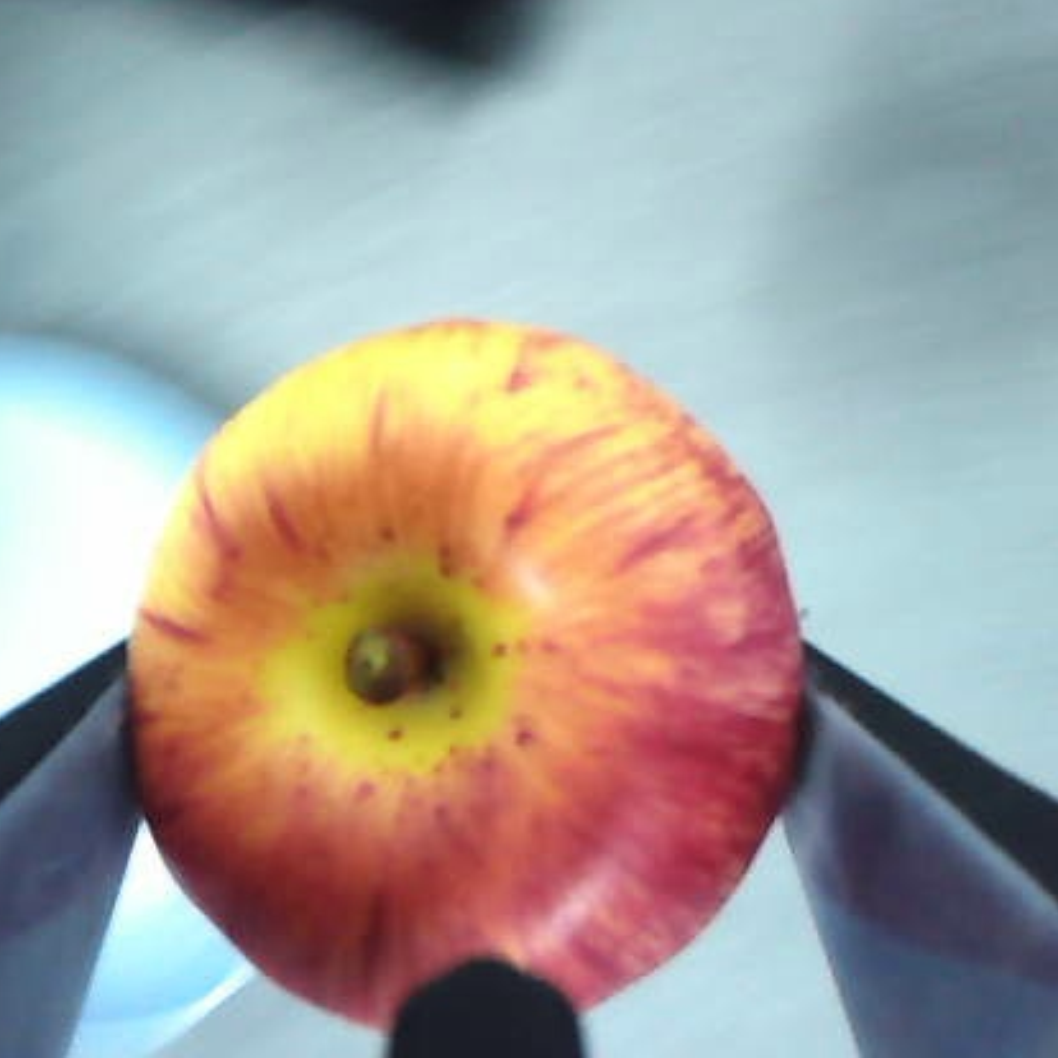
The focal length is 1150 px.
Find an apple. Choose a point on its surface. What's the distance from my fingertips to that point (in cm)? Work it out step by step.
Where the fingertips would meet: at (469, 663), depth ≈ 13.4 cm
Apple: at (468, 647), depth ≈ 10.5 cm
Forward = object depth - fingertip depth = 10.5 - 13.4 = -2.9 cm
Right of the fingertips ≈ 0.0 cm
Down from the fingertips ≈ -0.7 cm
Straight-line distance = √(forward² + right² + down²) = √((-2.9)² + 0.0² + (-0.7)²) = 3.0 cm
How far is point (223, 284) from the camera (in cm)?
31.5
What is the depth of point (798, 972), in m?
0.29
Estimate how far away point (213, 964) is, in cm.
33.0
